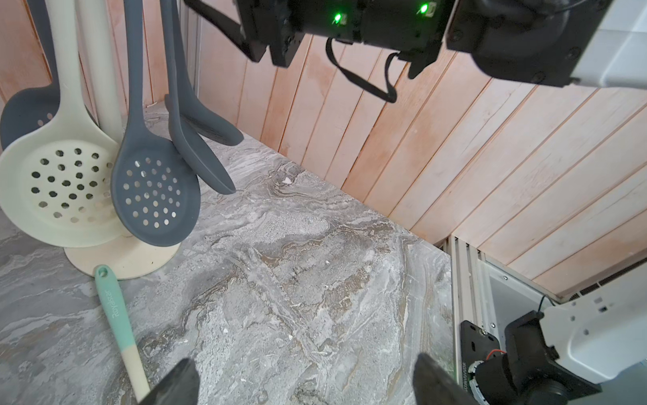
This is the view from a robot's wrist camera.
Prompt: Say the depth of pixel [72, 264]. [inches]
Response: 12 in.

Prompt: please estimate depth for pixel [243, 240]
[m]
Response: 0.42 m.

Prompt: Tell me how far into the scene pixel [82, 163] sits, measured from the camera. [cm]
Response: 22 cm.

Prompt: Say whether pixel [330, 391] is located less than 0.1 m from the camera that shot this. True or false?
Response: False.

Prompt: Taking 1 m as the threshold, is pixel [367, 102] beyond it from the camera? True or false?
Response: False.

